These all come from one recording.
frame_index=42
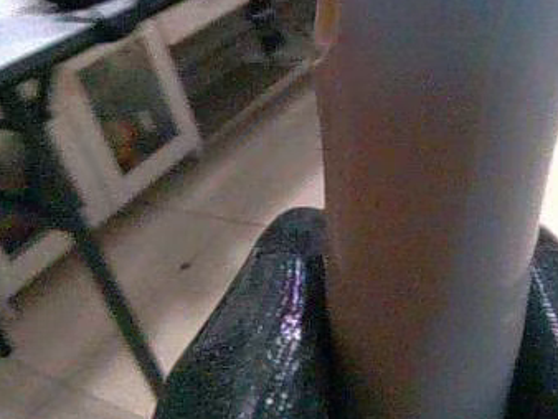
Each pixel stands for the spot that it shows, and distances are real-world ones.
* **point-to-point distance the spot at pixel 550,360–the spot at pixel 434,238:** 2 cm
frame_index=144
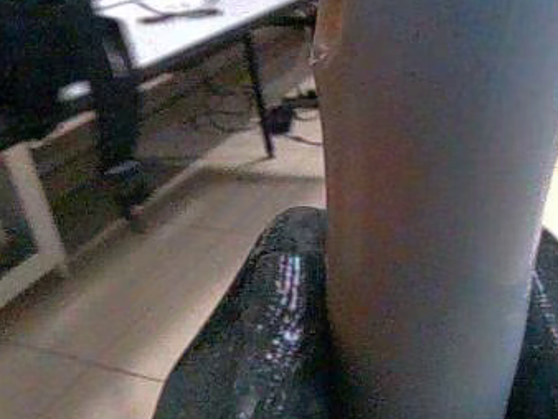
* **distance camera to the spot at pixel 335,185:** 6 cm
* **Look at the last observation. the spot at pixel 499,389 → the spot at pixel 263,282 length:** 3 cm
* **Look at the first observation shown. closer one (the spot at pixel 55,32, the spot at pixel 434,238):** the spot at pixel 434,238
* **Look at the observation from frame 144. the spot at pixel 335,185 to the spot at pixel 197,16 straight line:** 95 cm
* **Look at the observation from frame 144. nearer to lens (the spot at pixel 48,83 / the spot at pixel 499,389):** the spot at pixel 499,389
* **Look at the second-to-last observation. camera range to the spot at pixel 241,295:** 7 cm
